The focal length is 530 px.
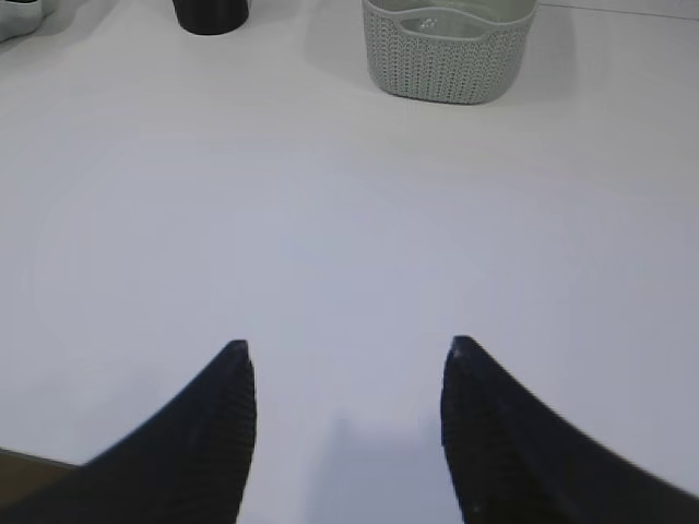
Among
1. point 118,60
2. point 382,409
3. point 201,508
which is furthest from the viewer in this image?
point 118,60

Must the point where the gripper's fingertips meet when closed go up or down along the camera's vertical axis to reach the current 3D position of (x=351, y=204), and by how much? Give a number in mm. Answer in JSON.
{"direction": "up", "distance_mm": 56}

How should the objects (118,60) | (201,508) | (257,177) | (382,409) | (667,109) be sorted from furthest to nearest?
(118,60) > (667,109) > (257,177) > (382,409) > (201,508)

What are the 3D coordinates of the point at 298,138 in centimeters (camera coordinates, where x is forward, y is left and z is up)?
(48.5, 4.8, 9.4)

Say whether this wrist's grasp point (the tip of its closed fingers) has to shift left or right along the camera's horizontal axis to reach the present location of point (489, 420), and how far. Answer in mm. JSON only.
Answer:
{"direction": "right", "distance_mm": 24}

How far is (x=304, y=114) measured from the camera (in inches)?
19.88

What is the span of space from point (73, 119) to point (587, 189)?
0.46 metres

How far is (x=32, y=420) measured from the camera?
0.33 meters

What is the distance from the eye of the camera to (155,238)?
16.41 inches

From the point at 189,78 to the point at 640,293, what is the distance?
1.464ft

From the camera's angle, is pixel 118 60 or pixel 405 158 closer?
pixel 405 158

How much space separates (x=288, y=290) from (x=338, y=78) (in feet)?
0.83

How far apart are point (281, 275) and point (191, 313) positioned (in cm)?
6.8

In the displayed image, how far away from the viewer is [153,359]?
0.36 meters

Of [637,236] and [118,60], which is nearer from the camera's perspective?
[637,236]

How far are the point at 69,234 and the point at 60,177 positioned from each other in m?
0.07

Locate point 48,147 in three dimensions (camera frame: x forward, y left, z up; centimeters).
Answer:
(47.8, 26.8, 8.3)

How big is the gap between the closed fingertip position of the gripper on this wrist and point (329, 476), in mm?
221

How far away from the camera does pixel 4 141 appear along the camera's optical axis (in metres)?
0.48

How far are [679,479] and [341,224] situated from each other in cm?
27.3

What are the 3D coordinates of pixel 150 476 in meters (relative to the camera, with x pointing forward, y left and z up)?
(0.070, 0.026, -0.030)

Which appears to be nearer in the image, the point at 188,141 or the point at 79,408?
the point at 79,408

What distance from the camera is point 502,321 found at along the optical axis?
371 millimetres

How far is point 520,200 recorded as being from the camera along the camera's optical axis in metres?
0.44

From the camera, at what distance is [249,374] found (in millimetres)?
111

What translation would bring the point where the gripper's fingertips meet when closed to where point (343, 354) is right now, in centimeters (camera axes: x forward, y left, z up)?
(23.6, 0.4, -5.0)

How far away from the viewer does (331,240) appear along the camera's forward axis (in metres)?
0.41
